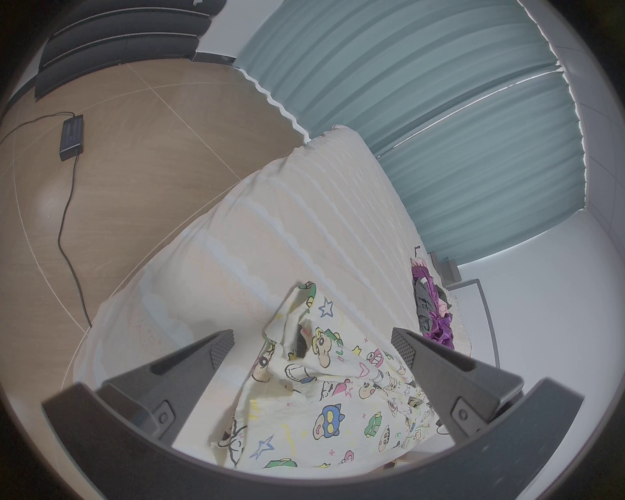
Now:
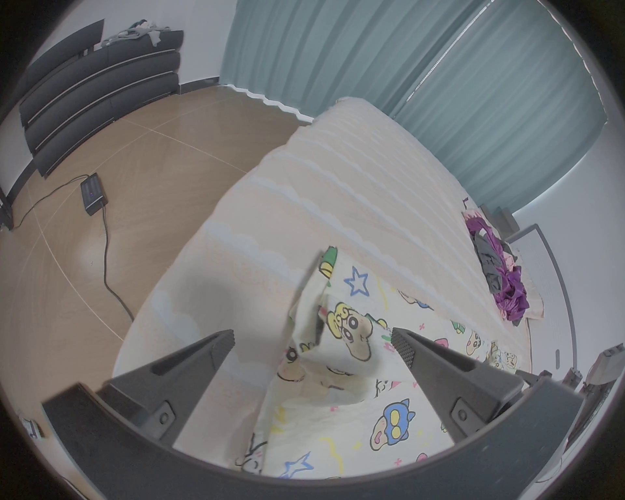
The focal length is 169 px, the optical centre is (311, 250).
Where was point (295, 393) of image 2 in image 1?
[262, 391]
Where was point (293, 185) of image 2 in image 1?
[281, 217]
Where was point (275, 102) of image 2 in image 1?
[278, 104]
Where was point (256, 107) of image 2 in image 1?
[258, 101]
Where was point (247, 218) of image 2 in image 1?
[241, 242]
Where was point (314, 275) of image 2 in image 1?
[287, 302]
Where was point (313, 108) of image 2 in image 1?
[310, 123]
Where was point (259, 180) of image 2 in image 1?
[255, 206]
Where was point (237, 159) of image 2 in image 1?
[222, 149]
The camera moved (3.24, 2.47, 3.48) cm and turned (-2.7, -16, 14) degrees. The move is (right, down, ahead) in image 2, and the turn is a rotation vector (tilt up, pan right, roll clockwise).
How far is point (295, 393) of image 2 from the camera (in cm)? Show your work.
Same point in image 1: (262, 391)
Lens distortion: too large to triangulate
Depth by eye ≈ 8.9 cm
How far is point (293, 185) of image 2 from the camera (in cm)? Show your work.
Same point in image 1: (281, 217)
Lens distortion: small
Corrected for the turn = (281, 217) rotated by (2.7, 16, -14) degrees = (320, 212)
Parallax in x = 320 − 293 = 27 px
Pixels from centre = 320 − 311 = 9 px
Depth = (focal length × move right − pixels from centre × move ahead) / parallax = (169 × 3.24 − 9 × 3.48) / 27 = (547.56 − 31.32) / 27 = 516.24 / 27 = 19.1 cm
